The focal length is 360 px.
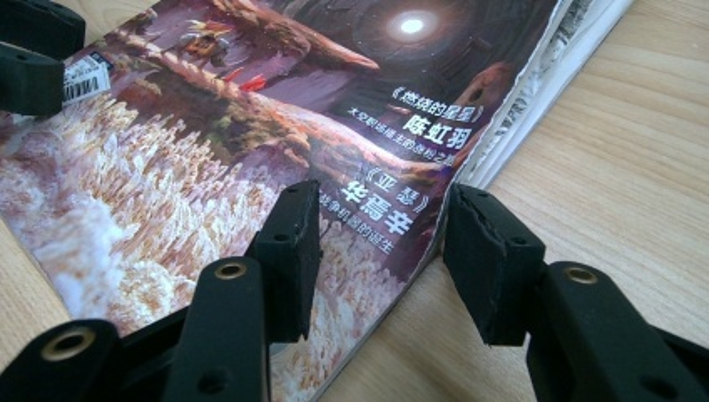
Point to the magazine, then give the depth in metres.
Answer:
[251,108], 0.136 metres

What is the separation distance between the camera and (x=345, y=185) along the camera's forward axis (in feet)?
0.34

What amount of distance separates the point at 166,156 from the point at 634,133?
0.543 feet

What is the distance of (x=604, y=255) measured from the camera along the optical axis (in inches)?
4.26

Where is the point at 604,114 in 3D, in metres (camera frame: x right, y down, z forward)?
(0.092, -0.032, 0.133)

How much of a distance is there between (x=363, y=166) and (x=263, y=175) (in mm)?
32

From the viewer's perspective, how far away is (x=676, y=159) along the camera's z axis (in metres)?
0.12

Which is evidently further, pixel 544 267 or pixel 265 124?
pixel 265 124

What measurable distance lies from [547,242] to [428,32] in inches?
3.44

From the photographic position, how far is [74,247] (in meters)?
0.12

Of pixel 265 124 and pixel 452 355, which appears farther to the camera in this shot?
pixel 265 124

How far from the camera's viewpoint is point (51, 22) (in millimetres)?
162

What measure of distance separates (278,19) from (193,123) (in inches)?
2.67

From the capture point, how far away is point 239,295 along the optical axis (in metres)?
0.06

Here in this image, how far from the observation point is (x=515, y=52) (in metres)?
0.12

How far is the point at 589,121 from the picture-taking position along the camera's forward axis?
0.433 feet

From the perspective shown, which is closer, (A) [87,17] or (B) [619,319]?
(B) [619,319]

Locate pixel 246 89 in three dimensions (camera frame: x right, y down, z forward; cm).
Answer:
(-4.2, -4.4, 14.4)
